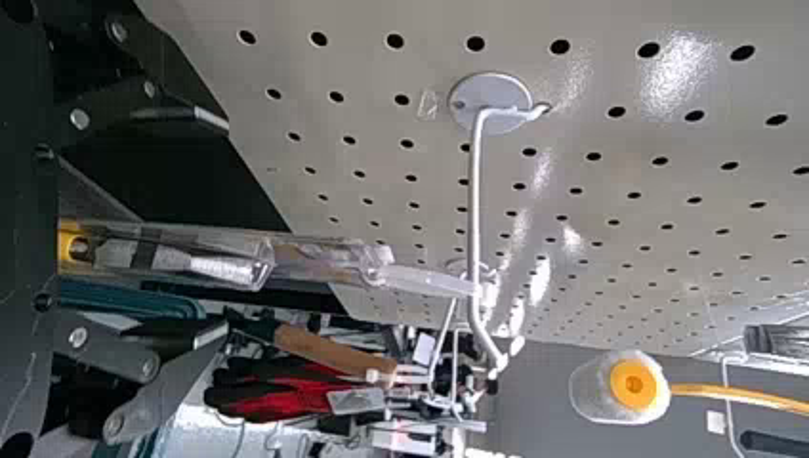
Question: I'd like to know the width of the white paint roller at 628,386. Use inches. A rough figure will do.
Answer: 2 inches

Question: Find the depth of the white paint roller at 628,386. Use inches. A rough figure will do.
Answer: 10 inches

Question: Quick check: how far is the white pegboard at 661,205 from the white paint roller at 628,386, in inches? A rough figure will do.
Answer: 4 inches

